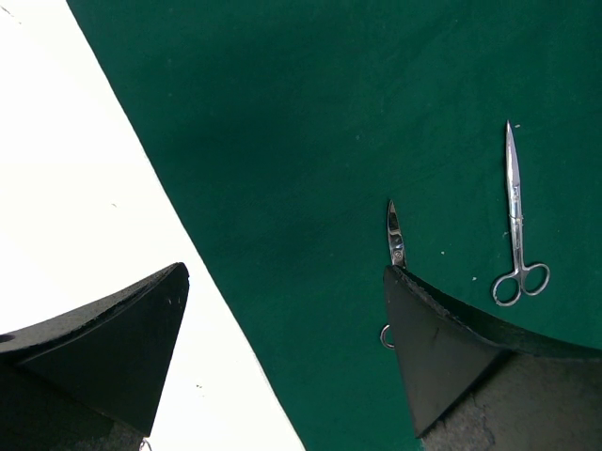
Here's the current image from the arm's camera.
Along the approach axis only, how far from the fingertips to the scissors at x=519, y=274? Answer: 3.6 inches
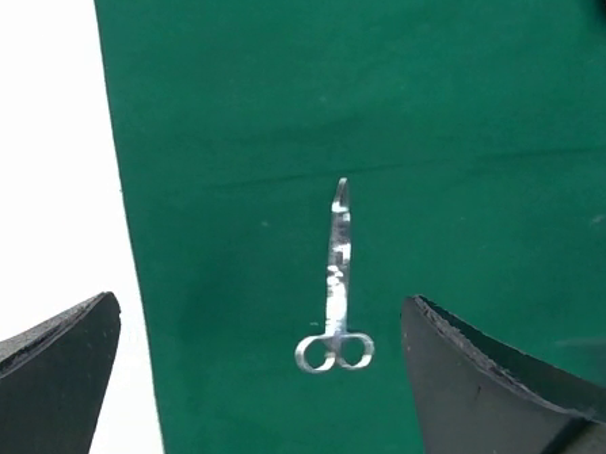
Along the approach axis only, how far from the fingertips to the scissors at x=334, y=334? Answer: 4.2 inches
